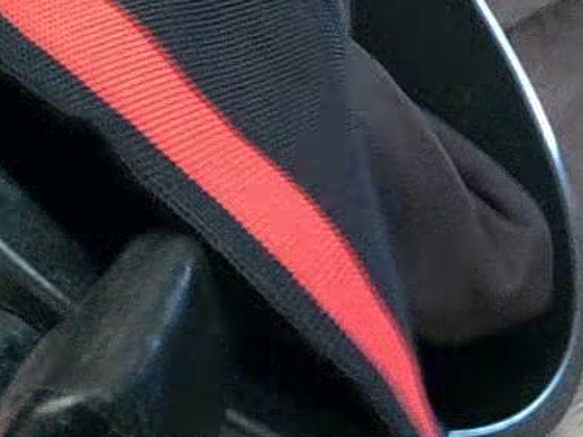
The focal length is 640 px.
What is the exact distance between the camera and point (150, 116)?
0.313 ft

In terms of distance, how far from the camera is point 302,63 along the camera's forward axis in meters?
0.13

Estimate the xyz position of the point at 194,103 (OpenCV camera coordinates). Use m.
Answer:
(-0.015, -0.018, 0.101)

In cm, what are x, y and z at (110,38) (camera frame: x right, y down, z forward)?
(-2.7, -2.7, 9.7)

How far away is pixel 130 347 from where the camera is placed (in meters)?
0.07

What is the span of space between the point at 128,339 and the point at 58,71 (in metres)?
0.04

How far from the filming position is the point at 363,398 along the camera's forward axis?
107 millimetres

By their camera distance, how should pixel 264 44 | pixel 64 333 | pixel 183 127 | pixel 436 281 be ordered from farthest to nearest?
1. pixel 436 281
2. pixel 264 44
3. pixel 183 127
4. pixel 64 333

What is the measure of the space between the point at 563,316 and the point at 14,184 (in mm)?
201

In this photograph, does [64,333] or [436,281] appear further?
[436,281]

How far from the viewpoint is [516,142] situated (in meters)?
0.30

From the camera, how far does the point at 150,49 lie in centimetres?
10.1

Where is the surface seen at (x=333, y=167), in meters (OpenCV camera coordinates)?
(0.009, -0.010, 0.122)

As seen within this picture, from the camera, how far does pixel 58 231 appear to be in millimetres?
96

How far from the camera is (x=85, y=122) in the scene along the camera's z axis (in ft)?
0.30

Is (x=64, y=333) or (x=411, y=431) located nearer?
(x=64, y=333)

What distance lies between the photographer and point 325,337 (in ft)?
0.33

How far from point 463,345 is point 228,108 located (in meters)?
0.15

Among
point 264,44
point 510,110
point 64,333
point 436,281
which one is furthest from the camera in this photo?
point 510,110

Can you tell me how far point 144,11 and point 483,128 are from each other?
0.802 feet

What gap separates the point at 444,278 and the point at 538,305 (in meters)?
0.05

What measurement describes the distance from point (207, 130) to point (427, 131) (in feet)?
0.39

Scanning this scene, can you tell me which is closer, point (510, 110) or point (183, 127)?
point (183, 127)
